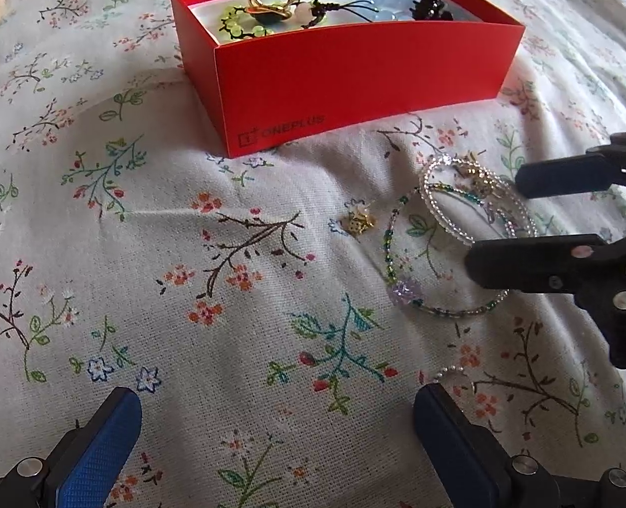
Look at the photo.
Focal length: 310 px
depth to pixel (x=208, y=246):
0.135 meters
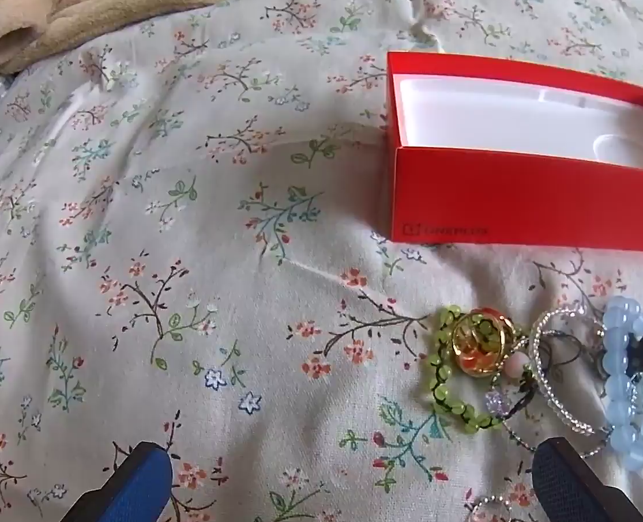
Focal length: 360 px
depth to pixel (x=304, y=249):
0.205 meters
